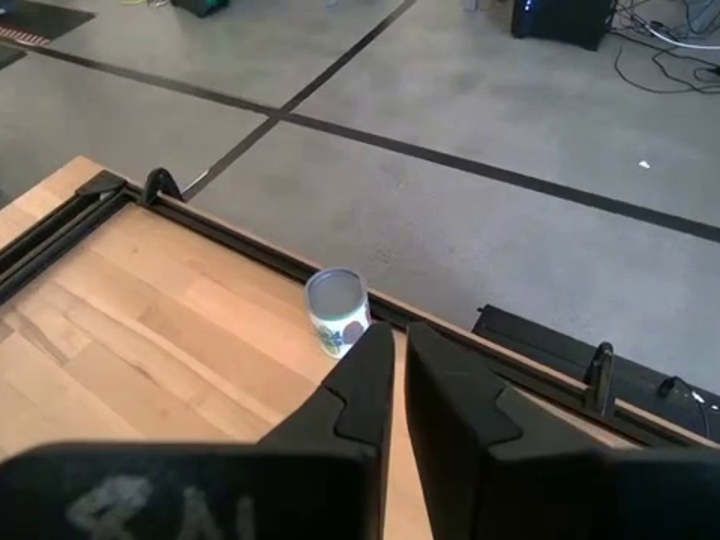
Query: closest to cam between the lone can at (338,312) and the spot at pixel (392,113)?
Result: The lone can at (338,312).
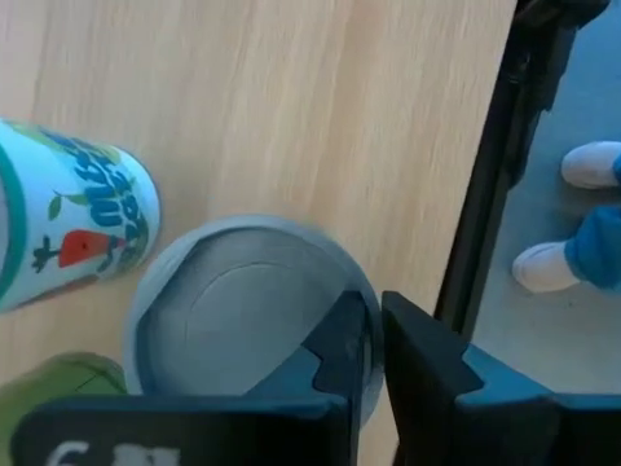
Query: closest to cam between the spot at pixel (276,215) and the white printed can at (65,220)?
Result: The white printed can at (65,220).
